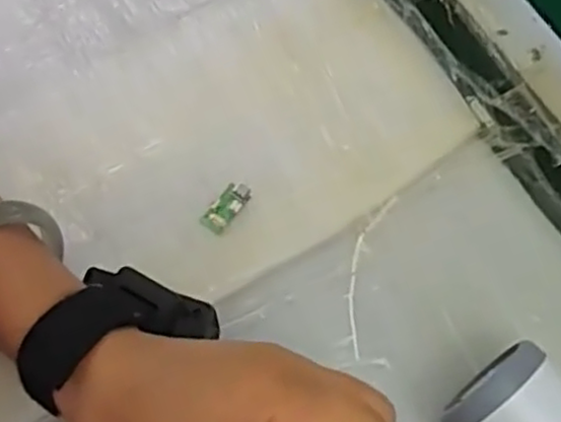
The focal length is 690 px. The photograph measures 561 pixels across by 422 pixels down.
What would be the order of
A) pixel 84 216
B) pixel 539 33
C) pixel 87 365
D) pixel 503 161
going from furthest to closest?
pixel 539 33 > pixel 503 161 > pixel 84 216 > pixel 87 365

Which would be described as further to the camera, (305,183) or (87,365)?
(305,183)

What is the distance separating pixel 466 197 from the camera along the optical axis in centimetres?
40.6

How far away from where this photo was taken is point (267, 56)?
0.425 metres

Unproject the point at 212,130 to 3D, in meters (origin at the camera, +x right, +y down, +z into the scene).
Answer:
(-0.040, -0.047, 0.406)

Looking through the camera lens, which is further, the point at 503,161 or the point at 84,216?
the point at 503,161

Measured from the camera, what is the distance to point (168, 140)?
404 mm

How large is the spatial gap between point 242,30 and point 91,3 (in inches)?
4.05

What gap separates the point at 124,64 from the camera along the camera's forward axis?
429 mm

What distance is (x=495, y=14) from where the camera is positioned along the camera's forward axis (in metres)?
0.467

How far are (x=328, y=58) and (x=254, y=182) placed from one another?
0.094 metres

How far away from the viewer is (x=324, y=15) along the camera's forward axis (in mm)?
441

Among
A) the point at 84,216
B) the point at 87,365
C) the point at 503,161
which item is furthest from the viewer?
the point at 503,161

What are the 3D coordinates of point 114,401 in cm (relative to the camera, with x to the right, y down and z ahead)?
(-6.0, 6.8, 24.5)

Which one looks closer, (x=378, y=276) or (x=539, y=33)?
(x=378, y=276)

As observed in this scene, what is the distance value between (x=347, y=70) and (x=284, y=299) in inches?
5.75

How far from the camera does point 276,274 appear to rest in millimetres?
382

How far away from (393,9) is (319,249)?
17.2 centimetres

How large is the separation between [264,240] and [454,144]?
12.9 centimetres

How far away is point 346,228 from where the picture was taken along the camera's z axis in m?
0.395

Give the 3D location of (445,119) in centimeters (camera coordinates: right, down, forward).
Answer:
(9.8, -5.5, 42.4)

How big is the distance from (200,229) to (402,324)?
0.399 ft

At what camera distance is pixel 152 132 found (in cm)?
40.7
